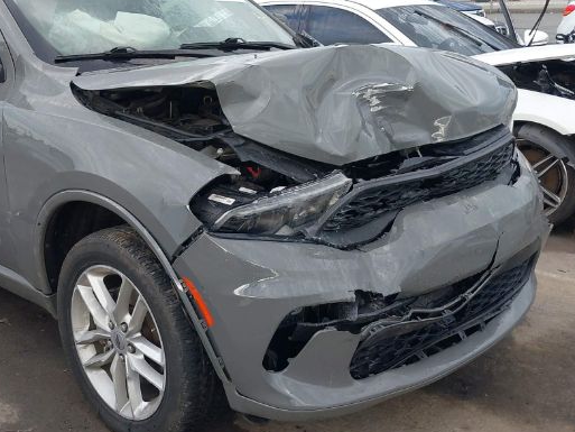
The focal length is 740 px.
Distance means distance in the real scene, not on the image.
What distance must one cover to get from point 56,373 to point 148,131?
58.0 inches

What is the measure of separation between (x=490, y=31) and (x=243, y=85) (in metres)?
5.13

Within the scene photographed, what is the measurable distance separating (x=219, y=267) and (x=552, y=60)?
13.9 feet

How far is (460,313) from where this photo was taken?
2.84 metres

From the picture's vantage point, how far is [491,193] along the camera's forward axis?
2.97m

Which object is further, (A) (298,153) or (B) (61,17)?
(B) (61,17)

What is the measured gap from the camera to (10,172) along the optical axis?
305 cm

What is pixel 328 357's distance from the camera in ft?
8.01

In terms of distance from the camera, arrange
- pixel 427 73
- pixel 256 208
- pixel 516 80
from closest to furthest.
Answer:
pixel 256 208 < pixel 427 73 < pixel 516 80

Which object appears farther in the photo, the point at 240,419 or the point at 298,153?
the point at 240,419

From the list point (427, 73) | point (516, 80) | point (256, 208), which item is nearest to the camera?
point (256, 208)

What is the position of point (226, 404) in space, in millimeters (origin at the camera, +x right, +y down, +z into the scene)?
(-261, 807, 3150)

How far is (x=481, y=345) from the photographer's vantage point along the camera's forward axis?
2.93 m

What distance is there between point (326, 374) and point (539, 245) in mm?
1310

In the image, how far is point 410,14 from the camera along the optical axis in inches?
272

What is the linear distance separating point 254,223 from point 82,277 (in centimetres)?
87

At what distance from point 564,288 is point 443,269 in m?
2.25

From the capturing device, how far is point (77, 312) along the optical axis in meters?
2.99

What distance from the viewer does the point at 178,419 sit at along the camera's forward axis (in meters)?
2.67

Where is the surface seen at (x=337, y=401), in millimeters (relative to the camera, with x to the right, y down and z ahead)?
(165, 615, 2481)

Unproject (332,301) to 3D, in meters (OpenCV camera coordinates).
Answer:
(0.14, 0.27, 2.40)

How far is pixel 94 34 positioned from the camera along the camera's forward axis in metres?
3.30

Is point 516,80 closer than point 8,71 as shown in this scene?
No
